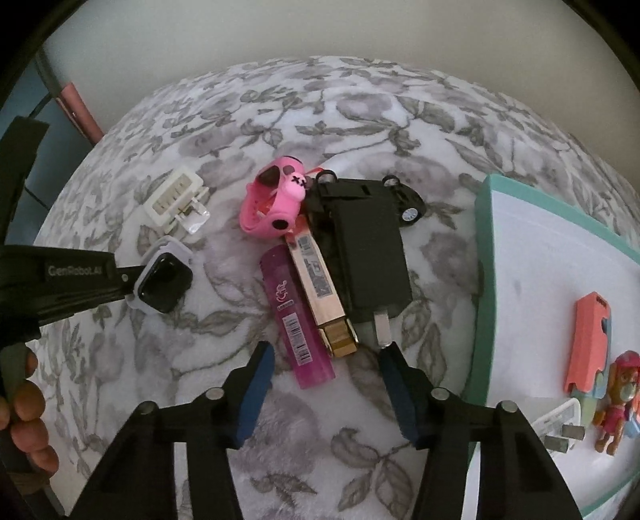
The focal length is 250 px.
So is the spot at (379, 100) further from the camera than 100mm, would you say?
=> yes
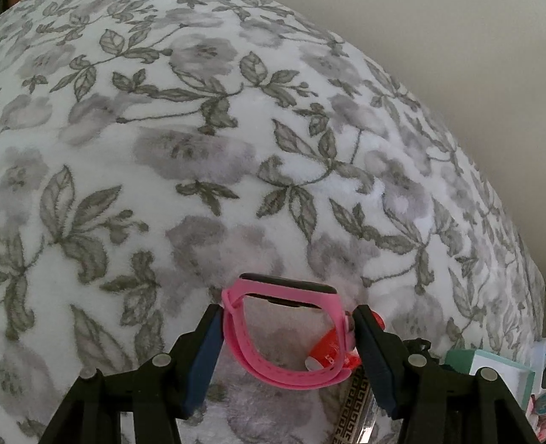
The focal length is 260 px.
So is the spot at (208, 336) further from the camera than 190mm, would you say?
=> no
